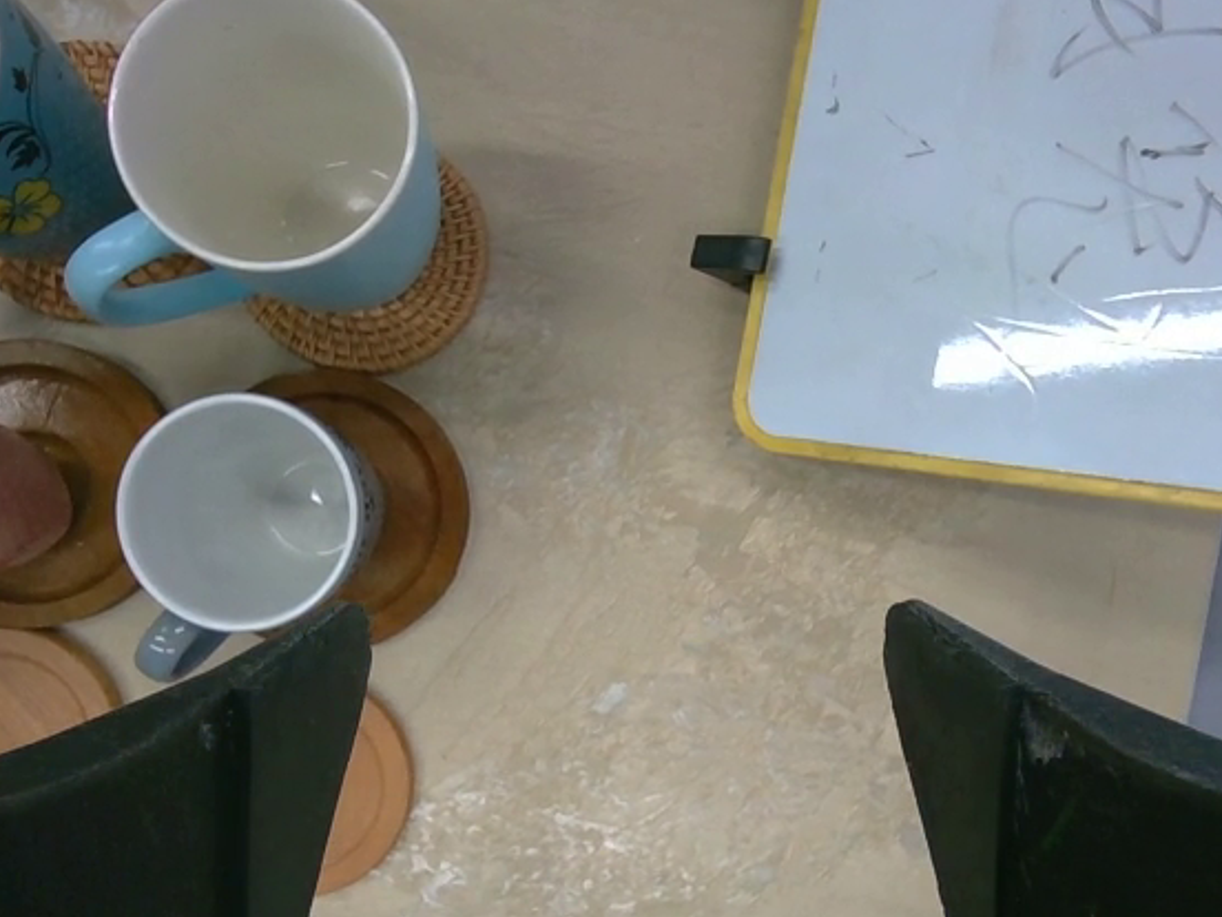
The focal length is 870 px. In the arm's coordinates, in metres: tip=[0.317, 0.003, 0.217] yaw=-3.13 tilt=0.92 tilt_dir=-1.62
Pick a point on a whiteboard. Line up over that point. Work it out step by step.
Whiteboard: at (1048, 209)
Where the gripper would land: (596, 576)
Offset right in the image ≈ 0.147 m
Offset up in the image ≈ 0.122 m
Image right, in the arm's axes = (cos(yaw), sin(yaw)) = (cos(-3.13), sin(-3.13)) = (-1.000, -0.012)
Image up, in the arm's axes = (-sin(yaw), cos(yaw)) = (0.012, -1.000)
Move = offset right · image right + offset up · image up = 0.147 · (-1.000, -0.012) + 0.122 · (0.012, -1.000) = (-0.146, -0.124) m
Target = tip + move = (0.317, 0.003) + (-0.146, -0.124) = (0.171, -0.121) m
Length of the move = √((-0.146)² + (-0.124)²) = 0.192 m
Lined up already (within 0.02 m)? 0.192 ≥ 0.02, so no
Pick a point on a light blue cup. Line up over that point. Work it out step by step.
Light blue cup: at (275, 158)
Where the gripper would land: (596, 576)
Offset right in the image ≈ -0.114 m
Offset up in the image ≈ 0.150 m
Image right, in the arm's axes = (cos(yaw), sin(yaw)) = (cos(-3.13), sin(-3.13)) = (-1.000, -0.012)
Image up, in the arm's axes = (-sin(yaw), cos(yaw)) = (0.012, -1.000)
Move = offset right · image right + offset up · image up = -0.114 · (-1.000, -0.012) + 0.150 · (0.012, -1.000) = (0.116, -0.149) m
Target = tip + move = (0.317, 0.003) + (0.116, -0.149) = (0.433, -0.146) m
Length of the move = √(0.116² + (-0.149)²) = 0.189 m
Lined up already (within 0.02 m)? 0.189 ≥ 0.02, so no
